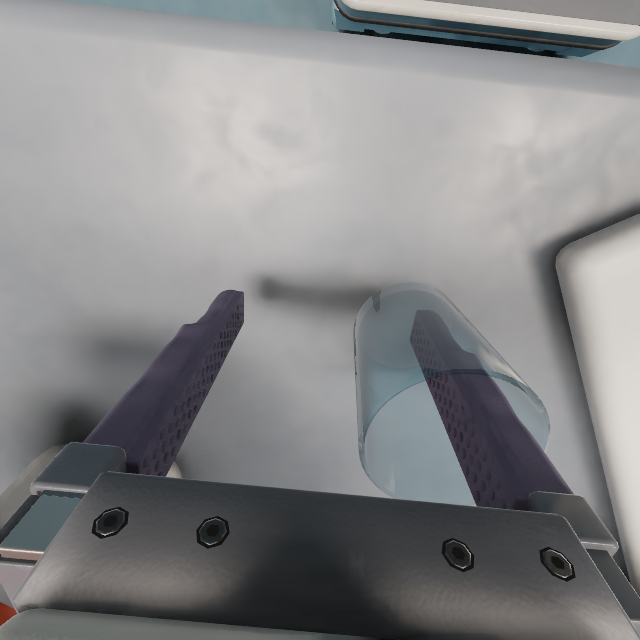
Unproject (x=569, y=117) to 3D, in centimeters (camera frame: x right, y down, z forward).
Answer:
(11.1, -9.0, 15.6)

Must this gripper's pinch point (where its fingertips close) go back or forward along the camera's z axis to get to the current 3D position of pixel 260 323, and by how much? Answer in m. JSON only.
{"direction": "forward", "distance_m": 0.038}

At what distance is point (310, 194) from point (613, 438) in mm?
226

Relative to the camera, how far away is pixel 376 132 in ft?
0.528

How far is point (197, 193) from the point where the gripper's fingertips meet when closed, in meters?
0.090

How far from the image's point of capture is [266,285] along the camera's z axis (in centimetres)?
19.5

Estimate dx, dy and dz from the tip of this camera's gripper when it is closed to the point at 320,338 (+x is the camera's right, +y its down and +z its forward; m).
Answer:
(-0.004, 0.013, 0.041)

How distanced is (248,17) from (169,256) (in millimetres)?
866

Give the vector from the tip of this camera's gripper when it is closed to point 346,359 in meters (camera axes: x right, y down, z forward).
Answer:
(0.012, 0.026, 0.047)

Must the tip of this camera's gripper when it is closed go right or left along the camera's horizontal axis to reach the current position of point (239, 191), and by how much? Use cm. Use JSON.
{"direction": "left", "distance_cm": 4.4}

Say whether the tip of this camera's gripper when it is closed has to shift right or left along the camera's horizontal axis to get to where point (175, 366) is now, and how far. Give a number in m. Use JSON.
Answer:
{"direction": "left", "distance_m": 0.047}

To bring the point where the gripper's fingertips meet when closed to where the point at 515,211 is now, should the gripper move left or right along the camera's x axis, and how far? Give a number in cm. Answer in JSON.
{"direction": "right", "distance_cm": 9.3}

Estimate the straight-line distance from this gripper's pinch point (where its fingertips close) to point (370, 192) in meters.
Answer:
0.064

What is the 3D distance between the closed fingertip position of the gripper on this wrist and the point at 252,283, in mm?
53

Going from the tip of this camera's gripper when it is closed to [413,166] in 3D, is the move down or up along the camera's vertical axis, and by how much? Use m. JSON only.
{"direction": "up", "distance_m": 0.071}

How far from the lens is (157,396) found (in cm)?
9.2

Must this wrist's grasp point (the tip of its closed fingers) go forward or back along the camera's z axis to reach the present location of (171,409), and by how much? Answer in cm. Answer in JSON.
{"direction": "back", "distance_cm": 7.8}

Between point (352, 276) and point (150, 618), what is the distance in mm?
165

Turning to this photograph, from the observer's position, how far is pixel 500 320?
200mm

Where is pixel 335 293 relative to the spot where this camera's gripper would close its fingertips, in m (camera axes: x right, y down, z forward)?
(0.004, -0.013, 0.028)
